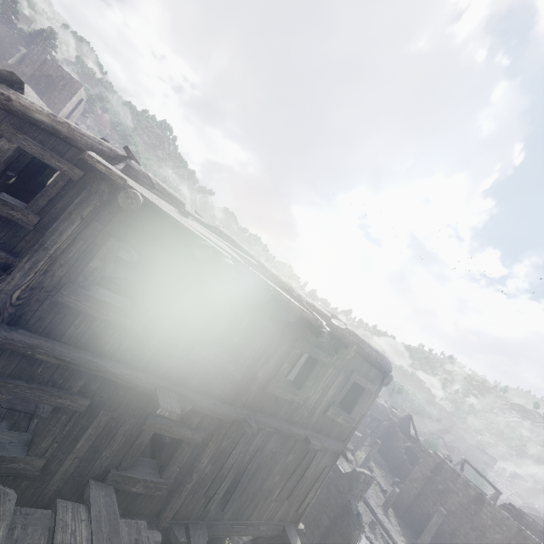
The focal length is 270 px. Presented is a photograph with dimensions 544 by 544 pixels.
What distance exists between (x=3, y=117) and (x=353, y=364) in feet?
30.7

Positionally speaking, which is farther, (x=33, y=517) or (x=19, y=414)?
(x=19, y=414)

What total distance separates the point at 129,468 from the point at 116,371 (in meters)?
2.28

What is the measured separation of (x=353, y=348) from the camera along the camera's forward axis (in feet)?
24.2

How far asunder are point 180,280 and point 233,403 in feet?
10.2

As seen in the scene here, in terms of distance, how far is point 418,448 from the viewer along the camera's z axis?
41750 millimetres

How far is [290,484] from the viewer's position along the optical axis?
762 centimetres

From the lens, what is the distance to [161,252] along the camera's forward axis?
4.54 metres

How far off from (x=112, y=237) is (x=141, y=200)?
4.37ft

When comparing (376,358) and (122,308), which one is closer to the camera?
(122,308)

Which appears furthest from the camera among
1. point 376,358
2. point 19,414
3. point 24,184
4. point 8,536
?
point 24,184

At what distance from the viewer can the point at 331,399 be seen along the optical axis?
757 cm

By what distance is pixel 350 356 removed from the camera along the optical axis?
7438mm

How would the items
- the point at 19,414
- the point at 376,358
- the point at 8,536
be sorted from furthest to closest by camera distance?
the point at 376,358 → the point at 19,414 → the point at 8,536

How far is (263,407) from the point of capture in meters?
6.52

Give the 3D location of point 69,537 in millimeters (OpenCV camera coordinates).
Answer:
(-2693, 3529, 3613)

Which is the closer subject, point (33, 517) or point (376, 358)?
point (33, 517)

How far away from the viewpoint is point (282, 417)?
6.88 meters

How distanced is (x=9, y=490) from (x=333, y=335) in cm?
624

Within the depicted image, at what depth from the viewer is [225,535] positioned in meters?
6.86

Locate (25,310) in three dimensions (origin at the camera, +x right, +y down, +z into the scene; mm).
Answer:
(-3527, 552, 3885)

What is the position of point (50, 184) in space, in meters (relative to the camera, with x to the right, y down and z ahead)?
(-4.40, -1.73, 5.40)

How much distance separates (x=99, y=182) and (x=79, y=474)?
16.5ft
